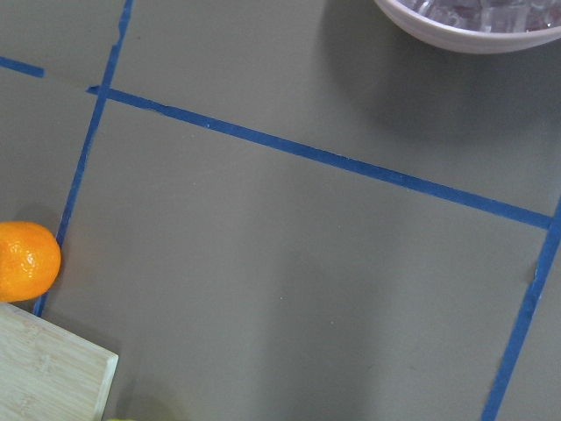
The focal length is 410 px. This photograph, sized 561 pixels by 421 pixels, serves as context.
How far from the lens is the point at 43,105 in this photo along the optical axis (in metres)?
0.401

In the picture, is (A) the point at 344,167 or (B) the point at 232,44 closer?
(A) the point at 344,167

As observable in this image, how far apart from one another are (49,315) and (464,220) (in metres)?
0.390

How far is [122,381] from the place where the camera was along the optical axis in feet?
1.238

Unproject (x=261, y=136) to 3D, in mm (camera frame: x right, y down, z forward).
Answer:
(-17, -63, 349)

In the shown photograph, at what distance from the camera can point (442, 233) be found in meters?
0.315

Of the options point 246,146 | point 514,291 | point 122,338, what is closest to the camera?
point 514,291

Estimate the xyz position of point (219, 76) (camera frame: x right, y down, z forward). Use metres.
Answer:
(-0.055, -0.117, 0.359)

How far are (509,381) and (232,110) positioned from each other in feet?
1.013

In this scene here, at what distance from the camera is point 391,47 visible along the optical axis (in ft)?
1.067

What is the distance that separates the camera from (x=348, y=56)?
33.3 cm

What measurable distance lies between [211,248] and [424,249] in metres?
0.179

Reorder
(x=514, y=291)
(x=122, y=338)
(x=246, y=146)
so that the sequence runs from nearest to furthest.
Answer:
(x=514, y=291) < (x=246, y=146) < (x=122, y=338)

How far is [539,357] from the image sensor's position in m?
0.298

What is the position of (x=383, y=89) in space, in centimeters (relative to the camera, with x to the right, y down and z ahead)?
(8.2, -9.6, 32.6)

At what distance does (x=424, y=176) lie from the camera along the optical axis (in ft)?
1.044

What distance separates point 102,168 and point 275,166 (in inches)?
6.70

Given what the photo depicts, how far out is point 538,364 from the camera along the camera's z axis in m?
0.298

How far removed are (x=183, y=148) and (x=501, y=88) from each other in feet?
0.868

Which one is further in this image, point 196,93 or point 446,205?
point 196,93

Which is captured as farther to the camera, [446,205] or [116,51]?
[116,51]

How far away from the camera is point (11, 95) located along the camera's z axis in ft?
1.347

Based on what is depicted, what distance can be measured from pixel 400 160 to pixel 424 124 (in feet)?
0.110
